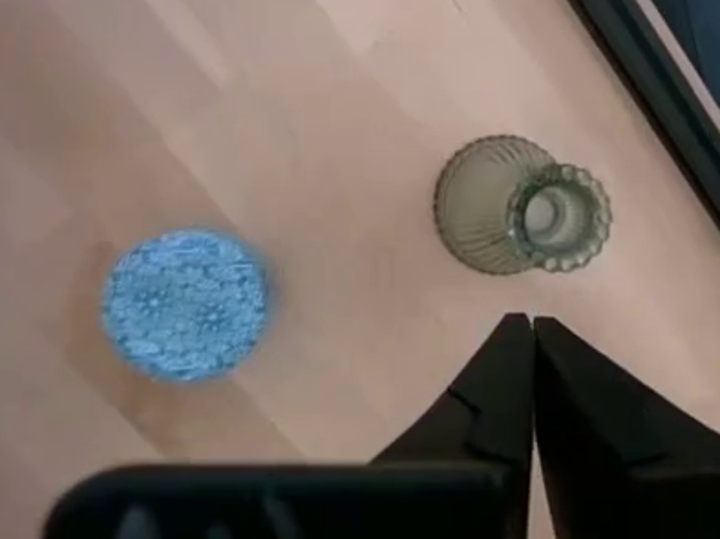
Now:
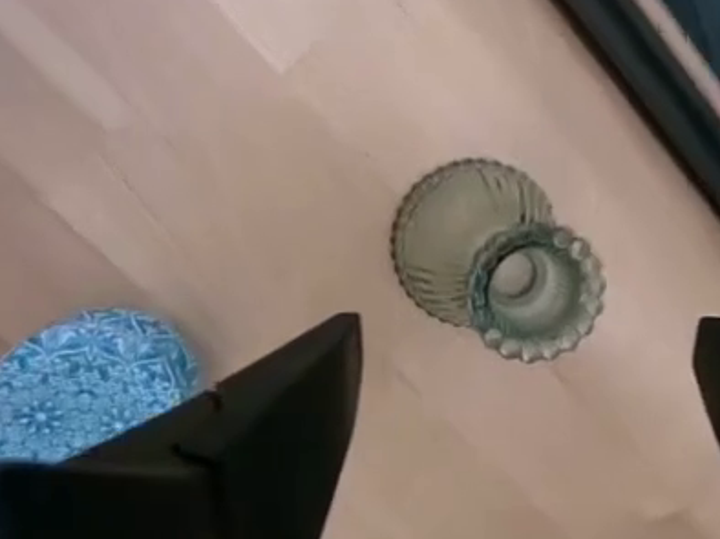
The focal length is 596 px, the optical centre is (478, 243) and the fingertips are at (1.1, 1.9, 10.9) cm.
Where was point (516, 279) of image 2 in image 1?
[542, 220]
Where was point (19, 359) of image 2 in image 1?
[143, 253]
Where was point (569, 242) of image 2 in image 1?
[579, 173]
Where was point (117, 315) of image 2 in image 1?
[216, 231]
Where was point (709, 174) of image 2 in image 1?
[698, 161]
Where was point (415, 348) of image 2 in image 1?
[450, 293]
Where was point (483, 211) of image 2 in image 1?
[511, 173]
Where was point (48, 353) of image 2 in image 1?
[166, 251]
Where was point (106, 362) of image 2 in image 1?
[210, 263]
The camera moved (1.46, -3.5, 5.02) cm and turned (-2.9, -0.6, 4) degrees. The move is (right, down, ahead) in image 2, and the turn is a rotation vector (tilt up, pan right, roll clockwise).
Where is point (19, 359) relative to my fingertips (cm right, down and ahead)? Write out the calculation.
Same point in image 1: (143, 253)
Lens distortion: small
Without the rotation = (143, 253) rotated by (2.9, 0.6, -4) degrees = (152, 246)
Shift in x = 152 - 19 = 133 px
Pixels from centre = 152 - 478 = -326 px
Depth = (focal length * move right - pixels from centre * move ahead) / shift = (596 * 1.46 - (-326) * 5.02) / 133 = (870.16 - (-1636.52)) / 133 = 2506.68 / 133 = 18.8 cm
Right of the camera: about -14.7 cm
Down from the camera: about 3.7 cm
Offset = (right, down, depth) - fingertips = (-14.7, 3.7, 18.8) - (1.1, 1.9, 10.9) = (-15.8, 1.8, 7.9) cm
Is that point where the fingertips would close? no
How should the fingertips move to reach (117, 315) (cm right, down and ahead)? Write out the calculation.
Same point in image 1: (216, 231)
Lens distortion: small
Without the rotation = (216, 231) rotated by (2.9, 0.6, -4) degrees = (222, 219)
Shift in x = 222 - 117 = 105 px
Pixels from centre = 222 - 478 = -256 px
Depth = (focal length * move right - pixels from centre * move ahead) / shift = (596 * 1.46 - (-256) * 5.02) / 105 = (870.16 - (-1285.12)) / 105 = 2155.28 / 105 = 20.5 cm
Right of the camera = (x - centre x) * depth / focal length = (117 - 478) * 20.5 / 596 = -12.4 cm
Down from the camera = (y - centre y) * depth / focal length = (315 - 243) * 20.5 / 596 = 2.5 cm
Offset = (right, down, depth) - fingertips = (-12.4, 2.5, 20.5) - (1.1, 1.9, 10.9) = (-13.5, 0.6, 9.6) cm
Is that point where the fingertips would close? no
